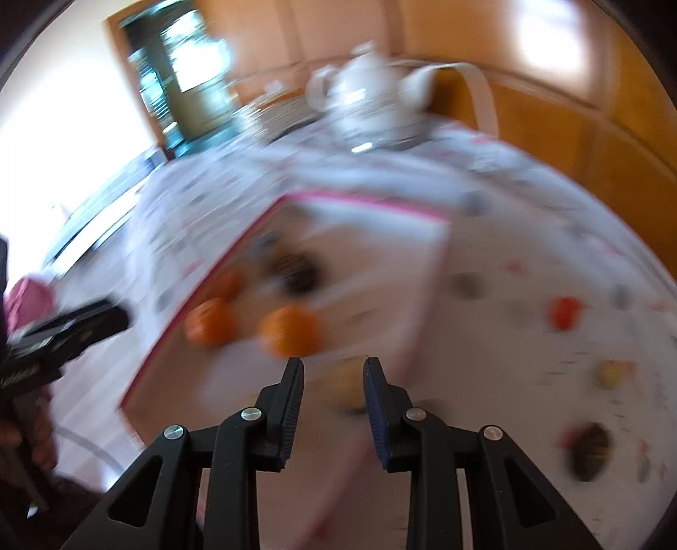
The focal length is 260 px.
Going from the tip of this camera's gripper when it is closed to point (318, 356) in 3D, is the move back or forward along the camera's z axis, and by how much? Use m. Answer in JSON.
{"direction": "forward", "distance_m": 0.063}

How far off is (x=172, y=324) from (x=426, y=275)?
23.3cm

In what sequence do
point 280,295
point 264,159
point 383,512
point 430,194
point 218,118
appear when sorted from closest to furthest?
point 383,512
point 280,295
point 430,194
point 264,159
point 218,118

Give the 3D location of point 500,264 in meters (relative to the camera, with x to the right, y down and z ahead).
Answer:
(0.164, -0.030, 0.215)

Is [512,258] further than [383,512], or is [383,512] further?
[512,258]

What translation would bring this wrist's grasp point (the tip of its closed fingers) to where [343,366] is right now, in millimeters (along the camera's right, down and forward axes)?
(6, 8, 29)

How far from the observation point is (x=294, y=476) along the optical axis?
14.2 centimetres

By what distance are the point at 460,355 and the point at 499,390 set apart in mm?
42

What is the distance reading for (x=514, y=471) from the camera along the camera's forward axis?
0.155ft

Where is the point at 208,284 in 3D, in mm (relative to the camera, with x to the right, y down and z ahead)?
(-121, -10, 233)

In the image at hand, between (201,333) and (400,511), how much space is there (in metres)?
0.198

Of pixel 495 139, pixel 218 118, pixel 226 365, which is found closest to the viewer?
pixel 226 365

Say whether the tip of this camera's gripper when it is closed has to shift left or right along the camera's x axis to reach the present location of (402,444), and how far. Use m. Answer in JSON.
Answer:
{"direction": "right", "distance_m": 0.020}

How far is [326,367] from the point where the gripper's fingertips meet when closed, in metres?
0.060

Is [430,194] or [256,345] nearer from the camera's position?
[256,345]

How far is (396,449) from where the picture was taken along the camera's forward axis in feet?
0.215

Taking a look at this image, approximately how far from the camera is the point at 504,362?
0.165 m

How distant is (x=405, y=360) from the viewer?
7.14 inches

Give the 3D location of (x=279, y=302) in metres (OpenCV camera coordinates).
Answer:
(-0.048, 0.007, 0.229)

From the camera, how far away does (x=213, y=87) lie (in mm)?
2774

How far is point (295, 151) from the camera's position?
435 mm

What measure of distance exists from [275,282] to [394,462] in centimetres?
20.4

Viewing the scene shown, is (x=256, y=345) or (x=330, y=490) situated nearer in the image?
(x=330, y=490)

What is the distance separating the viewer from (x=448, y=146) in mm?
369

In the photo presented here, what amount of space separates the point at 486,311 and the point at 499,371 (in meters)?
0.054

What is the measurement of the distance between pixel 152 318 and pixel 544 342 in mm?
407

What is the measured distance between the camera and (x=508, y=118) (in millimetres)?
277
